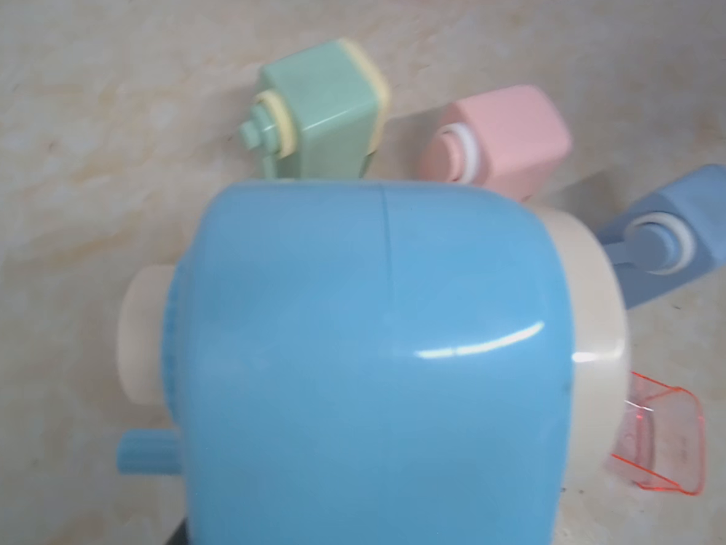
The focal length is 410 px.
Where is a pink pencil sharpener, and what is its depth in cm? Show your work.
Pixel: (501, 142)
Endpoints: (441, 124), (568, 152)
Apparent size = √((568 − 441)² + (152 − 124)²) = 130 px
Actual size ≈ 7.4 cm
Distance from the camera = focal length × actual size ÷ apparent size = 410 × 7.4 ÷ 130 = 23.3 cm
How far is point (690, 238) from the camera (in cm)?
22.8
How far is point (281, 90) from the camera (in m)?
0.211
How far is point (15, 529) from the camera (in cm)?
18.4
